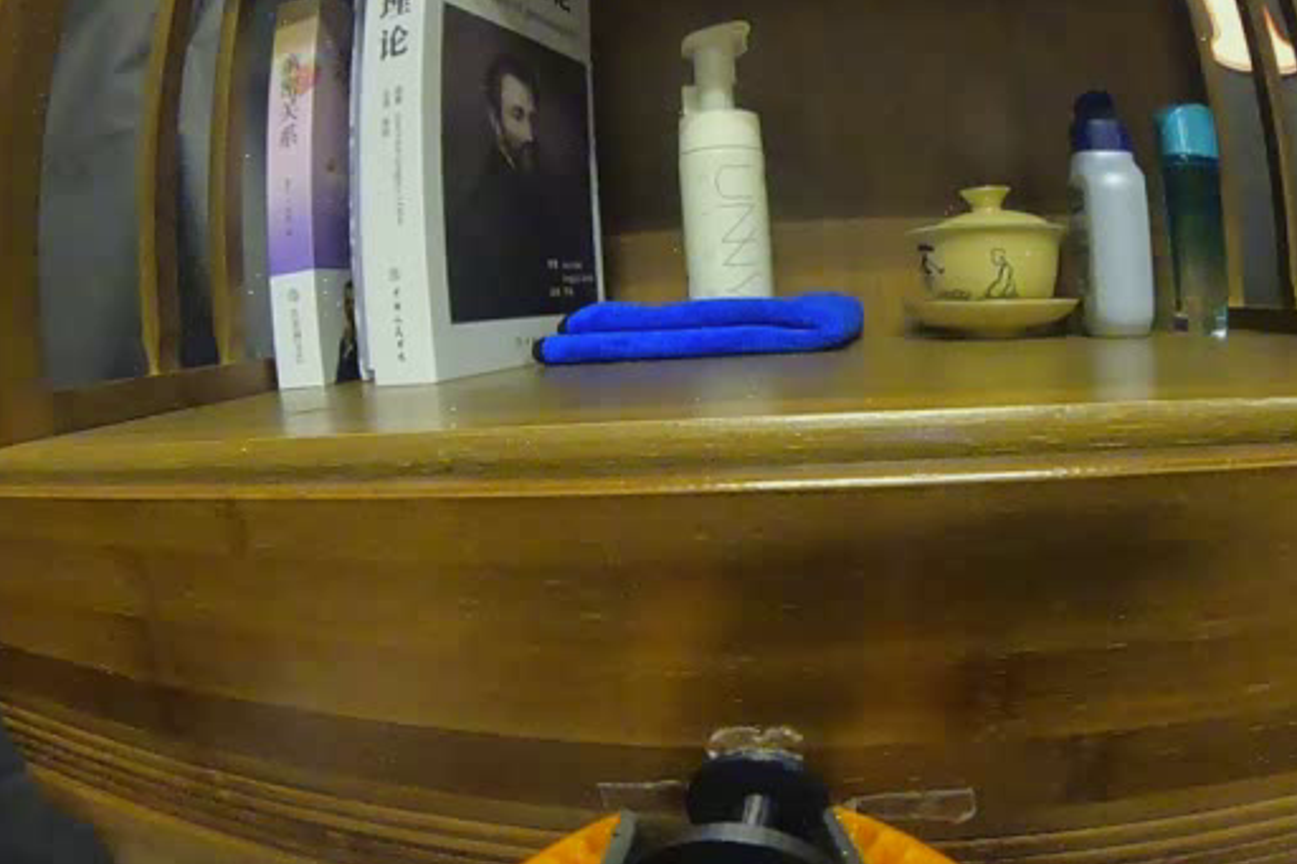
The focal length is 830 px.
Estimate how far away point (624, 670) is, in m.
0.17
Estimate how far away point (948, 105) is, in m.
0.48
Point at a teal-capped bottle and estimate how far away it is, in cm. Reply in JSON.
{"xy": [1191, 211], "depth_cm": 37.9}
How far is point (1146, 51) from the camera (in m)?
0.44
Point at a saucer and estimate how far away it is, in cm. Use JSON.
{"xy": [994, 317], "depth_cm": 38.1}
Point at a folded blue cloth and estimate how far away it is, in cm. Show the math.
Pixel: (702, 328)
Edges: (550, 335), (861, 321)
Span in pixels = √((861 − 550)² + (335 − 321)²) = 311 px
True span ≈ 14.7 cm
Distance = focal length × true span ÷ span in pixels = 830 × 14.7 ÷ 311 = 39.2 cm
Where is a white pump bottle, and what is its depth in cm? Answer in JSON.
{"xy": [723, 173], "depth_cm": 40.5}
